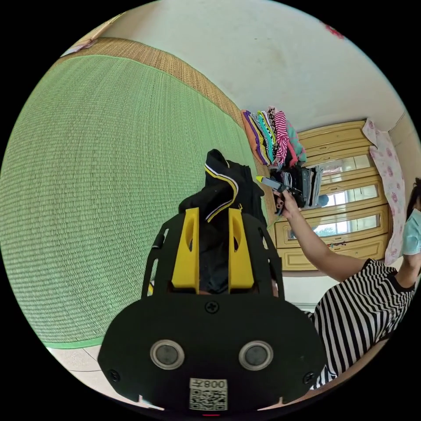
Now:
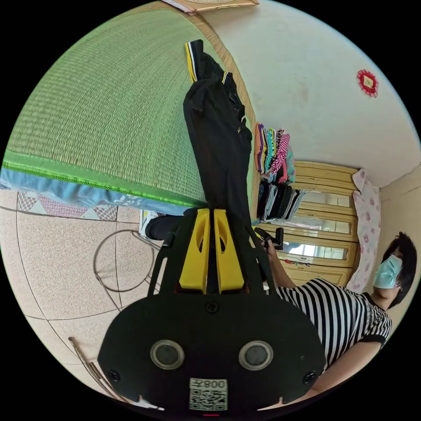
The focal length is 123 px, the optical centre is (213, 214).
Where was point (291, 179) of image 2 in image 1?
[302, 158]
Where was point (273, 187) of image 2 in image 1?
[285, 174]
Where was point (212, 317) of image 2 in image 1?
on the gripper
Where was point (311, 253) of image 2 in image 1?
[344, 230]
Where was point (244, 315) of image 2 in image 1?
on the gripper
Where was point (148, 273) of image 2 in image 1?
hidden
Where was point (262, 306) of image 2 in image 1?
on the gripper
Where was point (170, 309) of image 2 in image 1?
on the gripper
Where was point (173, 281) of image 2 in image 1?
on the gripper
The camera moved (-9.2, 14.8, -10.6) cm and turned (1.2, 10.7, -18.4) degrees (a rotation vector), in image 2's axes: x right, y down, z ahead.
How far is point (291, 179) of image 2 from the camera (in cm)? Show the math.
Same point in image 1: (302, 158)
Lens distortion: too large to triangulate
Depth ≈ 112.4 cm
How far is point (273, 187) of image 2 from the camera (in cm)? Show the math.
Same point in image 1: (285, 174)
Lens distortion: too large to triangulate
Depth ≈ 119.5 cm
